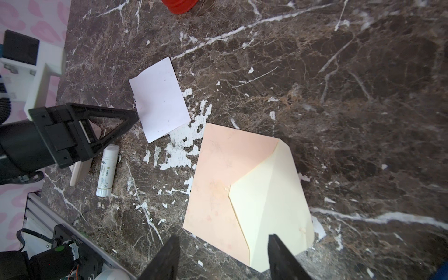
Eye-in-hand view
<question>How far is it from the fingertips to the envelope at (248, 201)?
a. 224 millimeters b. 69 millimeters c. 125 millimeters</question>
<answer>c.</answer>
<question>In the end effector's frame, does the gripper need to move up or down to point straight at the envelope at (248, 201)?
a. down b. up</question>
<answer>a.</answer>
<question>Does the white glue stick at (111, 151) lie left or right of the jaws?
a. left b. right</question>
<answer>a.</answer>
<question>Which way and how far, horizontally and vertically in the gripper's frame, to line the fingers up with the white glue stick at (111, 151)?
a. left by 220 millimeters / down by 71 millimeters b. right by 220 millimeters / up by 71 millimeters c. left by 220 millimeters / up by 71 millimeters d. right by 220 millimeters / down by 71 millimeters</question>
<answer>a.</answer>
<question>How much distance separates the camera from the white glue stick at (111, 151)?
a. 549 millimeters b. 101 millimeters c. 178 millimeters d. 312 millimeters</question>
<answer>d.</answer>
